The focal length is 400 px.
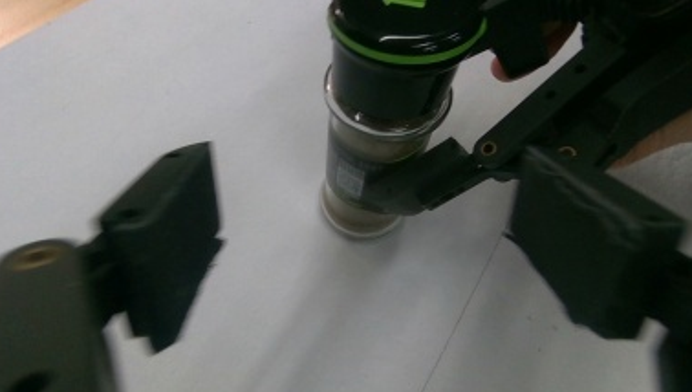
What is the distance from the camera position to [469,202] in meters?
0.20

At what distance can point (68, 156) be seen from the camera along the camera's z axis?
0.20 metres

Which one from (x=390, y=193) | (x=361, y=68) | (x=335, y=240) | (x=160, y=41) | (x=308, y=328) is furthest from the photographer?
(x=160, y=41)

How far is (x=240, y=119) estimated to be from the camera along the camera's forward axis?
8.66 inches

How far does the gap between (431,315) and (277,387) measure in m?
0.07

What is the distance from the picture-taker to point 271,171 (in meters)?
0.20

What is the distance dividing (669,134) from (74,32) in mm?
310

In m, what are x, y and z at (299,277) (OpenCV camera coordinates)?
(-0.021, 0.036, 0.175)

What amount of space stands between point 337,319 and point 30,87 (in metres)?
0.21

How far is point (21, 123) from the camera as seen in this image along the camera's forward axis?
208 millimetres

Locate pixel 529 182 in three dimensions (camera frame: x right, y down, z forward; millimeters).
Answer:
(41, -3, 88)

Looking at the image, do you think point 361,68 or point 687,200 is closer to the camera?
point 361,68

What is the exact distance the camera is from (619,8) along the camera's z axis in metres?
0.11

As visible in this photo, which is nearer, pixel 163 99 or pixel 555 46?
pixel 555 46

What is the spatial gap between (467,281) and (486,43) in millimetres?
101

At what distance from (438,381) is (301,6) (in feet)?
0.81

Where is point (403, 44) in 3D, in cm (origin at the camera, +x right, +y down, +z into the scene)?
(1.4, -3.7, 9.7)

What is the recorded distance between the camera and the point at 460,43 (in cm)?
10.1

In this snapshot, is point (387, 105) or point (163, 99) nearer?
point (387, 105)

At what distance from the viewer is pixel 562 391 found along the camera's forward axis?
0.16 metres

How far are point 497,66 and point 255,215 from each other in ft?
0.42

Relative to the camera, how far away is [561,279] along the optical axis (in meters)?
0.08

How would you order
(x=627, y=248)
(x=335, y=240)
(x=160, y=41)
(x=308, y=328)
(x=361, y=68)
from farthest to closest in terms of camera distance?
(x=160, y=41), (x=335, y=240), (x=308, y=328), (x=361, y=68), (x=627, y=248)
